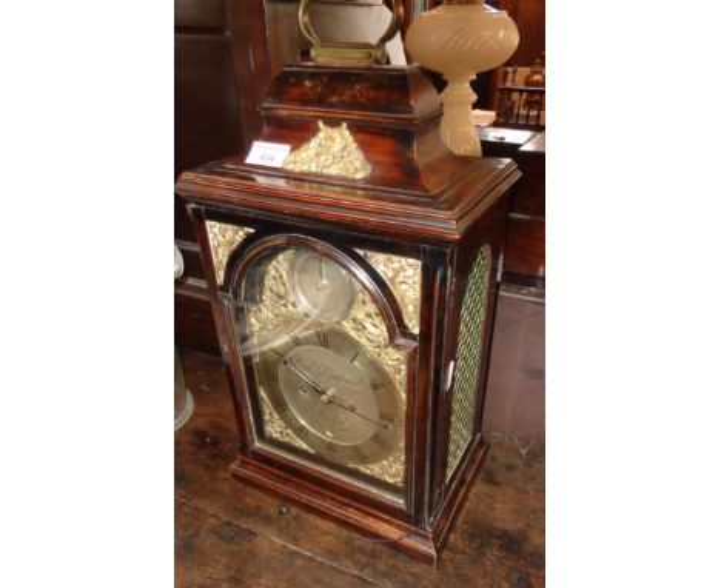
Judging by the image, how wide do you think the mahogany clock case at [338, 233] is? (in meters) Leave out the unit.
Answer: 0.259
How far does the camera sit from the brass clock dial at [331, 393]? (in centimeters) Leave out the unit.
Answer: 76.9
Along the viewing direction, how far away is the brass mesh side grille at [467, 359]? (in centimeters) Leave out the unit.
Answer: 76.9
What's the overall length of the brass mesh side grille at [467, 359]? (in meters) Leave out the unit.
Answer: 0.251
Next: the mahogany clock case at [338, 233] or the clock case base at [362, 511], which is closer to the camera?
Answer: mahogany clock case
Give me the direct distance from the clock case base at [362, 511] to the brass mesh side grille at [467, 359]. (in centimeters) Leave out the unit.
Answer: 20.6
